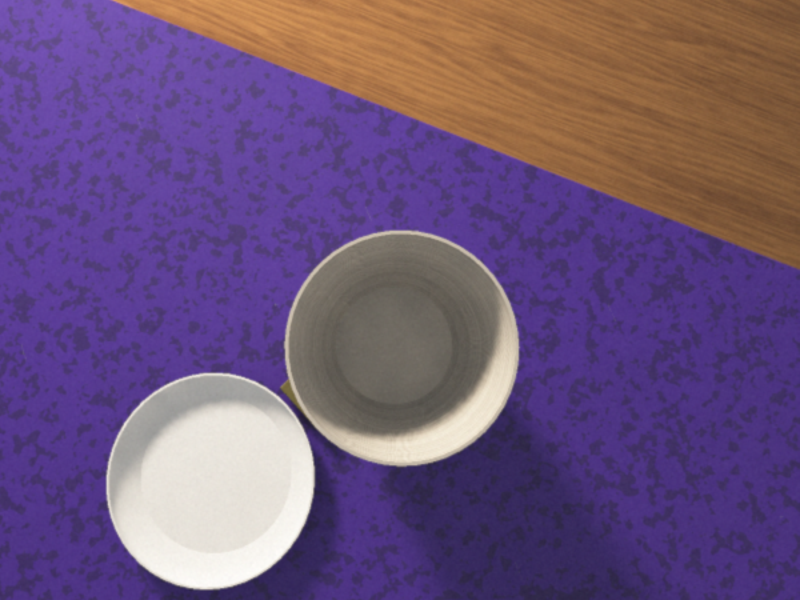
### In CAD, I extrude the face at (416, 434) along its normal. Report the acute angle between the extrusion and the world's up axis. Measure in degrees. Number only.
81

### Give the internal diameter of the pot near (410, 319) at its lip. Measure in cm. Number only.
15.0

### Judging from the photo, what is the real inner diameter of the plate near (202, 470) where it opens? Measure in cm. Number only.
18.1

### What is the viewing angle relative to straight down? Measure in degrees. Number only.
6

